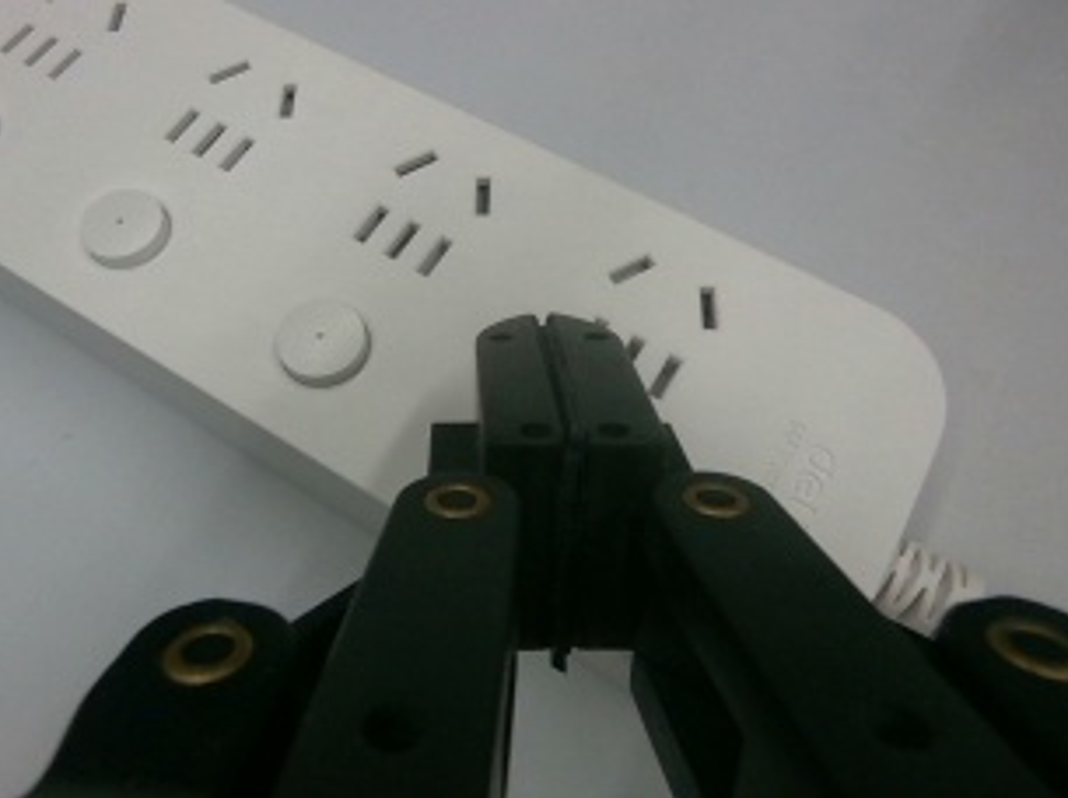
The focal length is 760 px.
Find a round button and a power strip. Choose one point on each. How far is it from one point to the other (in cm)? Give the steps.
Round button: pixel (323, 341), depth ≈ 11.9 cm
Power strip: pixel (271, 225), depth ≈ 12.9 cm
Offset across the image ≈ 2.3 cm
Depth offset = 12.9 - 11.9 = 1.0 cm
Straight-line distance = sqrt(offset across the image^2 + depth offset^2) = sqrt(2.3^2 + 1.0^2) = 2.5 cm
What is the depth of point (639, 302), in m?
0.121
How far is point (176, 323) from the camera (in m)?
0.123
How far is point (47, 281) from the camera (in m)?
0.127
